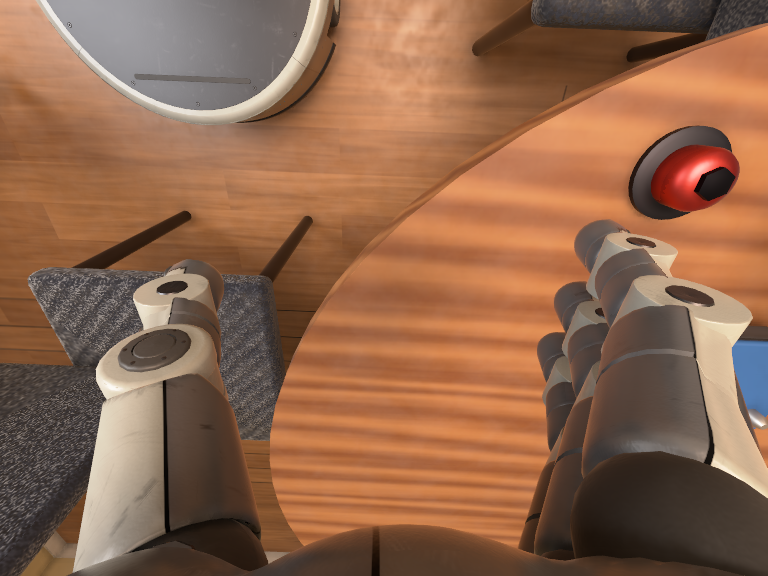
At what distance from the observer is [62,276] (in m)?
0.647

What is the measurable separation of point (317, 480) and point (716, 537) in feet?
1.962

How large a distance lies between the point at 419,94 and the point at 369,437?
0.889 metres

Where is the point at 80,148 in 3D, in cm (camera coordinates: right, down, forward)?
(-93.3, -42.9, 101.0)

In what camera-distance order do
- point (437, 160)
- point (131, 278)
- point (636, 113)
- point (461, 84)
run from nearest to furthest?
1. point (636, 113)
2. point (131, 278)
3. point (461, 84)
4. point (437, 160)

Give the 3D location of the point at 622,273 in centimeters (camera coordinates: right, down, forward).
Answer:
(7.3, -0.4, 10.0)

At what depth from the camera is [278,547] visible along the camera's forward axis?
222.1 centimetres

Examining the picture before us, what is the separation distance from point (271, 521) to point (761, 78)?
103.37 inches

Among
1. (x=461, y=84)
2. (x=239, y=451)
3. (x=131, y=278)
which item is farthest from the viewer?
(x=461, y=84)

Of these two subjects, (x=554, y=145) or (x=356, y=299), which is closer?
(x=554, y=145)

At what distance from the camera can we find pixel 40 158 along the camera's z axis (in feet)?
3.369

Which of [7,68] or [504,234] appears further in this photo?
[7,68]

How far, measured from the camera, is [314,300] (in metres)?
1.261

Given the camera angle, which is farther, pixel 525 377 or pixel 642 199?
pixel 525 377

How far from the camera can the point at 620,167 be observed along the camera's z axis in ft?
0.967

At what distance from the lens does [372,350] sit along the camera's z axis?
40.3 cm

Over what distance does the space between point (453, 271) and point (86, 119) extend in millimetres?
1235

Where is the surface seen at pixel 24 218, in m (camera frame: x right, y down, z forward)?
(-1.229, -0.238, 1.123)

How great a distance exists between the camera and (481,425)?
46.5 centimetres

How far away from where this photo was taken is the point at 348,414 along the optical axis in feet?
1.508

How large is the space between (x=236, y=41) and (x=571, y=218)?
72.6cm

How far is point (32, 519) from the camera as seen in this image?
0.467 meters
